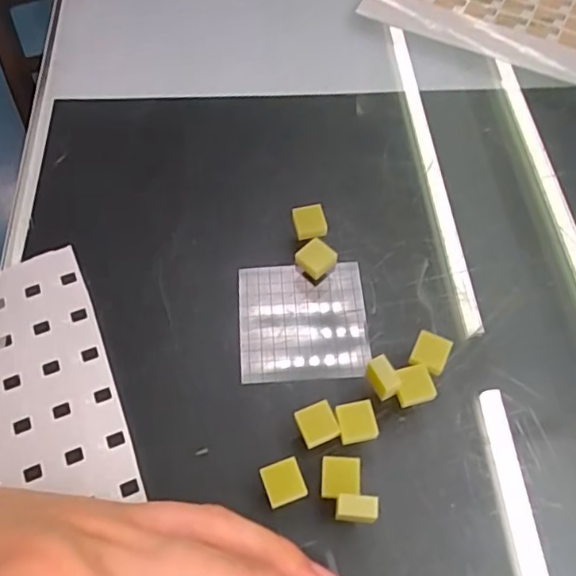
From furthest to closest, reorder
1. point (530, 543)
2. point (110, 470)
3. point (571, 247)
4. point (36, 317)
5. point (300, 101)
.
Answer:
point (571, 247) > point (530, 543) > point (300, 101) > point (36, 317) > point (110, 470)

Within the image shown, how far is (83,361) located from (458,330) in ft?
2.392

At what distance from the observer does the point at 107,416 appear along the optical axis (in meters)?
0.164

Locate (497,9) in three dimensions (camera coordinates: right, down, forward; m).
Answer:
(0.095, -0.127, 0.255)

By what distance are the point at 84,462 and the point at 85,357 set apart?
3.2 centimetres

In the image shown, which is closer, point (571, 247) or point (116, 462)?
point (116, 462)

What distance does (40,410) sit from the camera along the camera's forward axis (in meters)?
0.164

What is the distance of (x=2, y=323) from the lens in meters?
0.179

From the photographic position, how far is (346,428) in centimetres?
16.1

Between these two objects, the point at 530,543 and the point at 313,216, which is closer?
the point at 313,216

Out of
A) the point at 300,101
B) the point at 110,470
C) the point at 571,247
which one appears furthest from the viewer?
the point at 571,247

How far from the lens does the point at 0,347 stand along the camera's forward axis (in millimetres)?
176

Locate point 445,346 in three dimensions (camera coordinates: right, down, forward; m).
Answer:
(0.048, 0.018, 0.170)

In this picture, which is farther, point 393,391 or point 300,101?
point 300,101

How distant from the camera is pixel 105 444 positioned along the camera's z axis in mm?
160

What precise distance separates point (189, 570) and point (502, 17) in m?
0.255

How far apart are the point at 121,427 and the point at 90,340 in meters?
0.030

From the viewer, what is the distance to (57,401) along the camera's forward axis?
0.543ft

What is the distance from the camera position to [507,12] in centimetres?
25.5

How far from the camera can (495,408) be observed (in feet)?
2.656

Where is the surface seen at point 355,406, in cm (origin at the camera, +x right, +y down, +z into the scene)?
(1.9, 3.4, 16.1)

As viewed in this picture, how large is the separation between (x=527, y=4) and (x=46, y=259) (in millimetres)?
239
